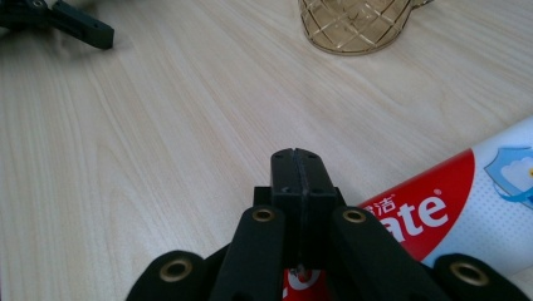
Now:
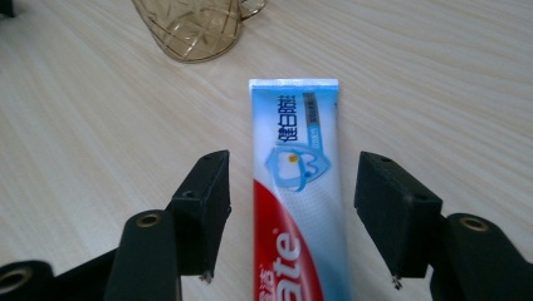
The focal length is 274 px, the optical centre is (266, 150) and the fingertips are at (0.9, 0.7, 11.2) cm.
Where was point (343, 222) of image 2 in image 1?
out of view
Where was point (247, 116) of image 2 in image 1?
[422, 128]
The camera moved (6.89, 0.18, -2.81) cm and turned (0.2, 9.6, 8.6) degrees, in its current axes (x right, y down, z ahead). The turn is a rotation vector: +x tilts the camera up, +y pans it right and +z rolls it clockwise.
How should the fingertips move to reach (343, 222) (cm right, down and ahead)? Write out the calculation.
Same point in image 1: out of view, so can't triangulate
Depth ≈ 13.0 cm
Right of the camera = (x - centre x) · depth / focal length = (343 - 266) · 13.0 / 274 = 3.7 cm
Down from the camera = (y - centre y) · depth / focal length = (222 - 150) · 13.0 / 274 = 3.4 cm
From the fingertips = (right, down, depth) - fingertips = (3.7, 3.4, 13.0) - (0.9, 0.7, 11.2) = (2.8, 2.7, 1.8) cm
If I closed now, would that point be between the fingertips? no
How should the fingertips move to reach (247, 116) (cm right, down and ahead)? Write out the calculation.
Same point in image 1: (422, 128)
Lens distortion: small
With the camera's turn undone = (422, 128) rotated by (-0.2, -9.6, -8.6) degrees = (362, 112)
Parallax in x = 362 - 247 = 115 px
Pixels from centre = 362 - 266 = 96 px
Depth = (focal length · move right - pixels from centre · move ahead) / parallax = (274 · 6.89 - 96 · (-2.81)) / 115 = (1887.86 - (-269.76)) / 115 = 2157.62 / 115 = 18.8 cm
Right of the camera = (x - centre x) · depth / focal length = (247 - 266) · 18.8 / 274 = -1.3 cm
Down from the camera = (y - centre y) · depth / focal length = (116 - 150) · 18.8 / 274 = -2.3 cm
From the fingertips = (right, down, depth) - fingertips = (-1.3, -2.3, 18.8) - (0.9, 0.7, 11.2) = (-2.2, -3.0, 7.6) cm
If I closed now, would that point be between the fingertips? no
